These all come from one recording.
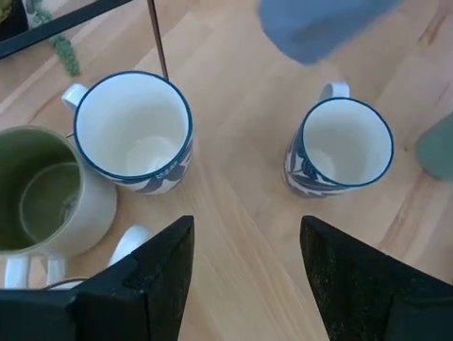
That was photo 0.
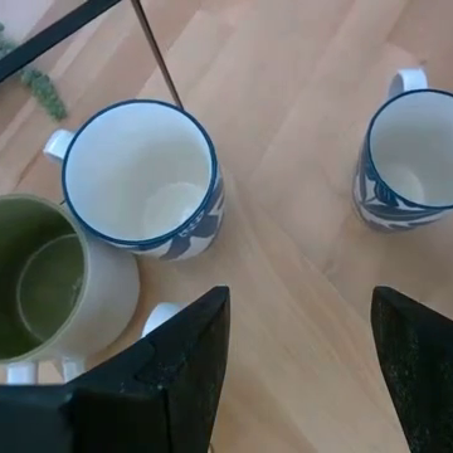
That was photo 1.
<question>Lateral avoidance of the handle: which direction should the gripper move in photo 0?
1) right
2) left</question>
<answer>2)</answer>
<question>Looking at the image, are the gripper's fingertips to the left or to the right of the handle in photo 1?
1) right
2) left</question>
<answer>1)</answer>
